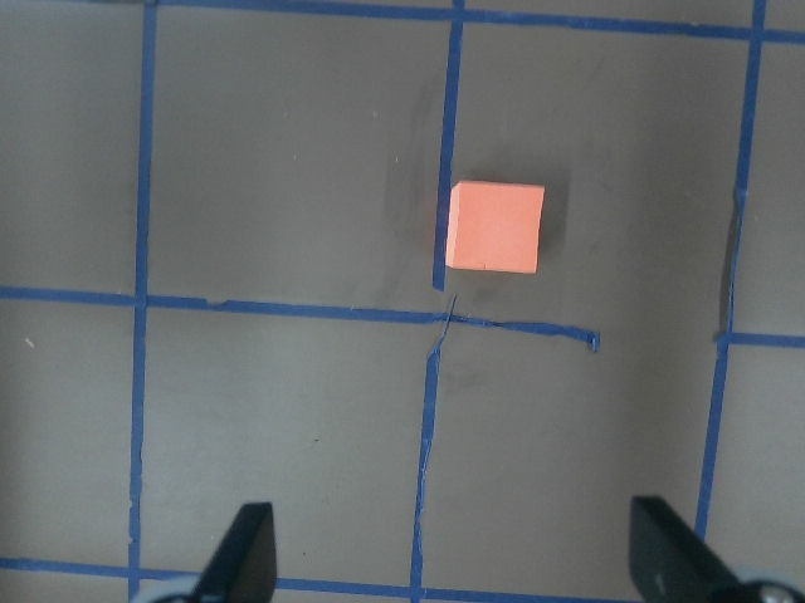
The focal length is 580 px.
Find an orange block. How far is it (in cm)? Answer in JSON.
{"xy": [493, 231], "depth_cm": 41.7}
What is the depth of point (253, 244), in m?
0.48
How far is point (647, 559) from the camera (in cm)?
13.5
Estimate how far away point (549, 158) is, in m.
0.47
